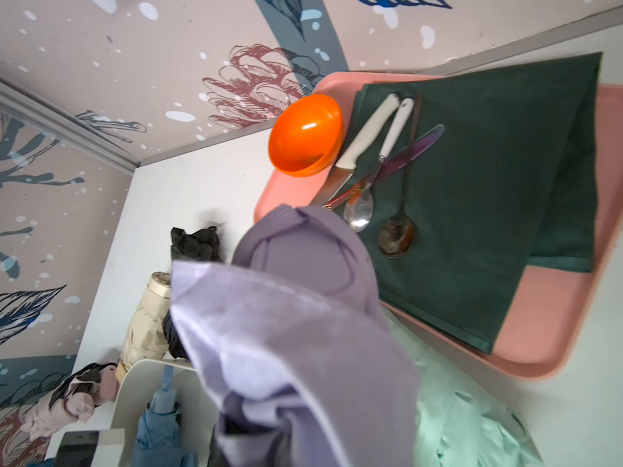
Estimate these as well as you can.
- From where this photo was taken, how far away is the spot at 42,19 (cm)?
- 39.8 cm or so.
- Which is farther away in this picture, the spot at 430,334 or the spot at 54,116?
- That would be the spot at 54,116.
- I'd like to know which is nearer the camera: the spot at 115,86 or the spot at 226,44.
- the spot at 226,44
